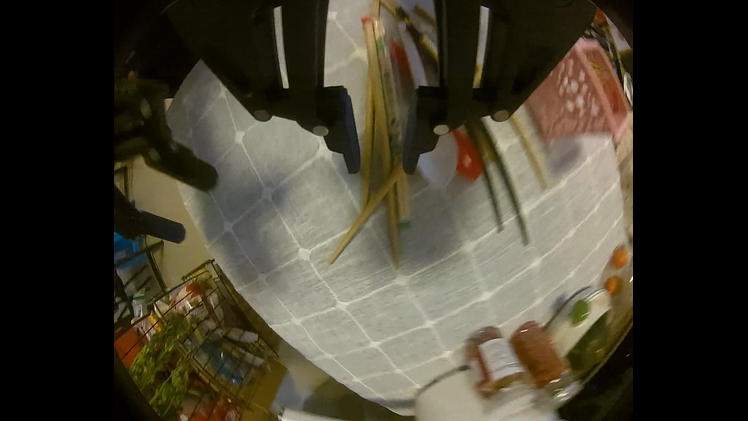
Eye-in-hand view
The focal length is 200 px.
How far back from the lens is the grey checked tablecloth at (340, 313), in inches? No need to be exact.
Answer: 8 inches.
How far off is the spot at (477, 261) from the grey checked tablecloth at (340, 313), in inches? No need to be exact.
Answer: 6 inches.
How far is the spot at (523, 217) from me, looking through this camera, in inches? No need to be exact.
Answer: 7 inches.
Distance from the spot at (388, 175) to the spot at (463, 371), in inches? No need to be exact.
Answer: 12 inches.
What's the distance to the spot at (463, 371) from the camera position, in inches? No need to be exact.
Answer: 9 inches.
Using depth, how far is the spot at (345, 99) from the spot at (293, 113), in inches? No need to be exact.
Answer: 1 inch.
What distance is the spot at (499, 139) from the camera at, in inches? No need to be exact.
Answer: 6 inches.
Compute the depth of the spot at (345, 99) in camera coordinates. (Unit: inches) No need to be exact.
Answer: 3 inches.
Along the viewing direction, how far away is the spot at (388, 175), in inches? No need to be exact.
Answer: 6 inches.
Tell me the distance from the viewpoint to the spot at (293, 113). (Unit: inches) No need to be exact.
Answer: 3 inches.
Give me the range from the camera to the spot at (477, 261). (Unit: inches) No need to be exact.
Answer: 7 inches.
